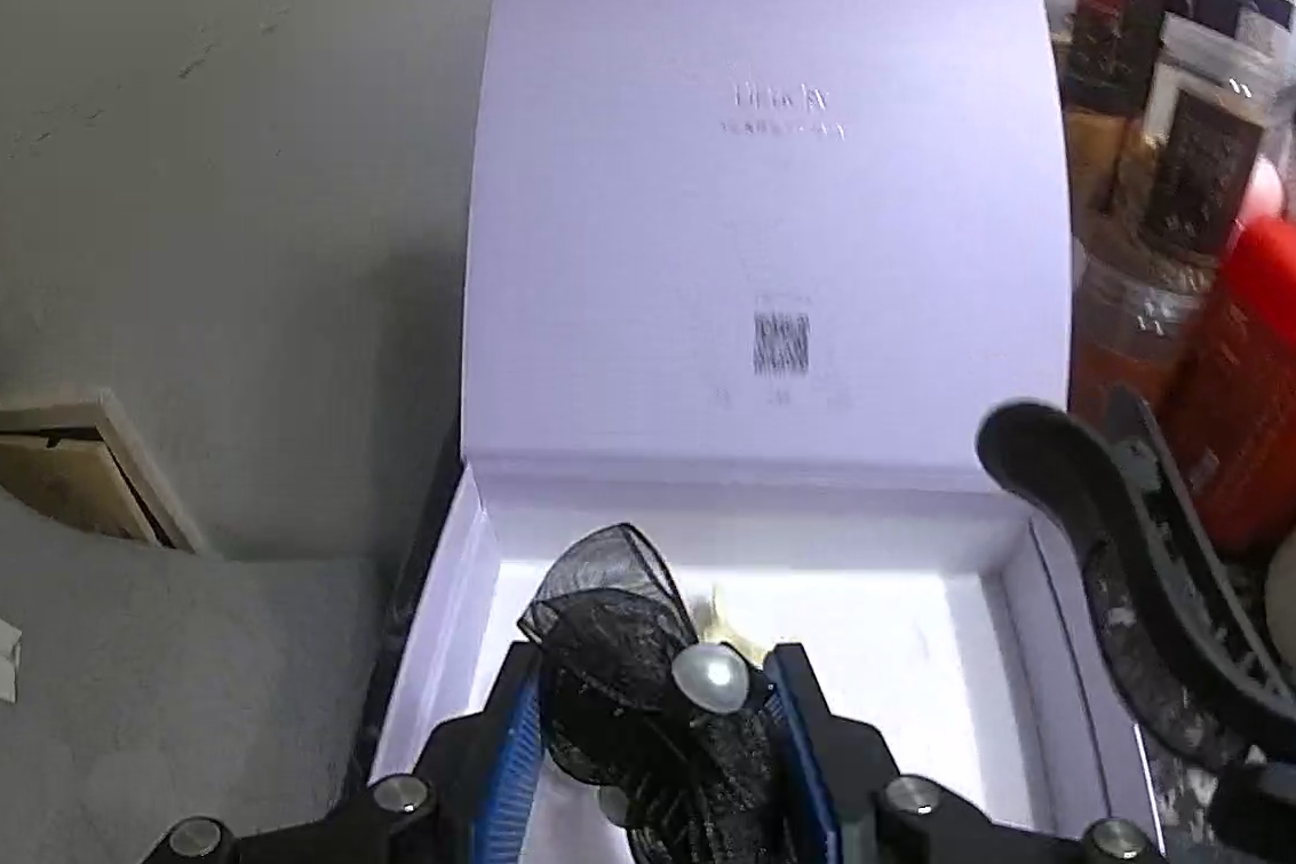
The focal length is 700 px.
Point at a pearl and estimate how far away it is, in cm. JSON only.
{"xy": [709, 670], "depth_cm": 9.5}
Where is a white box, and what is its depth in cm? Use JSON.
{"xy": [772, 71], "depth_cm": 22.4}
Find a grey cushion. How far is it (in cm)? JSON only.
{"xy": [181, 686], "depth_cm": 52.6}
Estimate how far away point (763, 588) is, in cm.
27.4
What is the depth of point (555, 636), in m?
0.10
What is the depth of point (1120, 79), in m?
0.28
